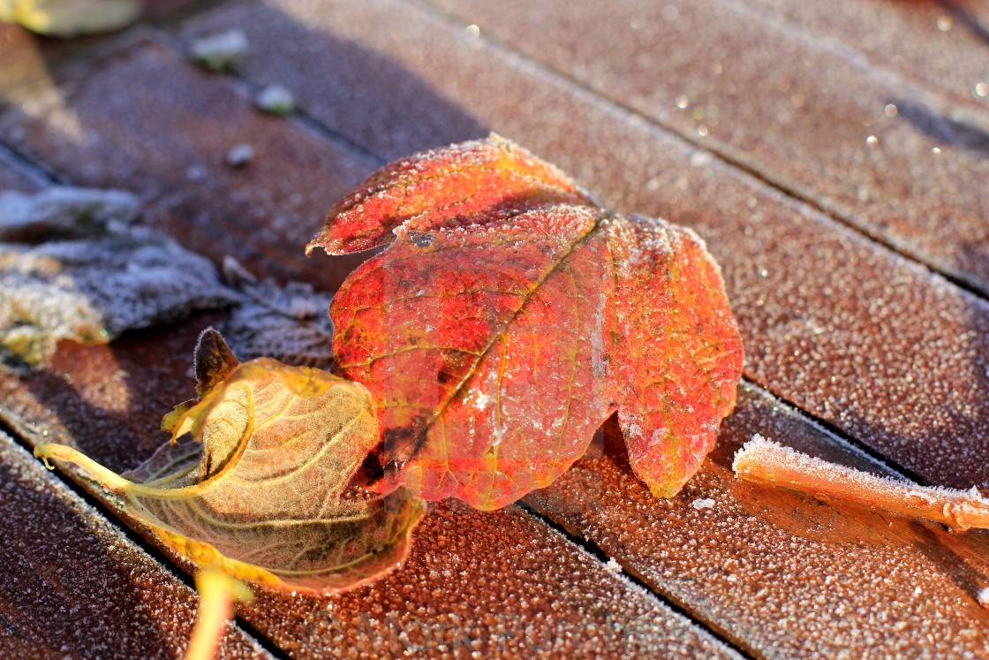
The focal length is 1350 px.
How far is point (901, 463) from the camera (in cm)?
23.7
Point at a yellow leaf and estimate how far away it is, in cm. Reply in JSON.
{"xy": [269, 483], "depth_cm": 21.4}
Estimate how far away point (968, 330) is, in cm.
26.1
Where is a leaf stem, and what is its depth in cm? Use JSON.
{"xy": [84, 464], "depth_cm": 20.5}
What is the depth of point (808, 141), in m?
0.31
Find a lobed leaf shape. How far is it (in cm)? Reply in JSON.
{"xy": [526, 330], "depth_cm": 21.2}
